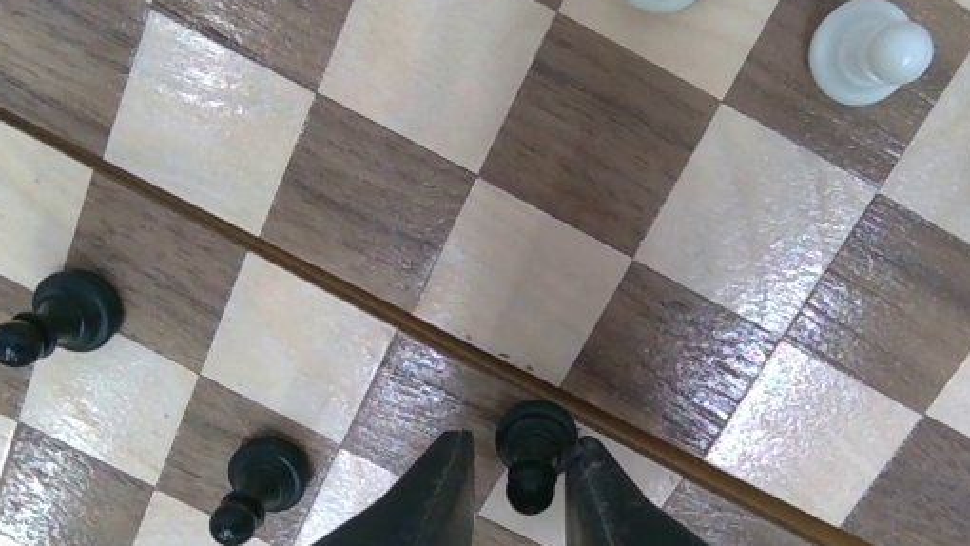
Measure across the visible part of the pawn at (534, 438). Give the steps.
Actual span ≈ 2.0 cm
Edge pixels: (509, 501), (549, 402)
Span in pixels = √((549 − 509)² + (501 − 402)²) = 107 px
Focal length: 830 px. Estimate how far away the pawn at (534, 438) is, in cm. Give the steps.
Distance = focal length × actual span / span in pixels = 830 × 2.0 / 107 = 15.5 cm
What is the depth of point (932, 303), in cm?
14.4
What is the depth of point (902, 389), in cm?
14.9
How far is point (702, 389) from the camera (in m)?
0.152
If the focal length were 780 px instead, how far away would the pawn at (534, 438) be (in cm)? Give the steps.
Distance = focal length × actual span / span in pixels = 780 × 2.0 / 107 = 14.6 cm
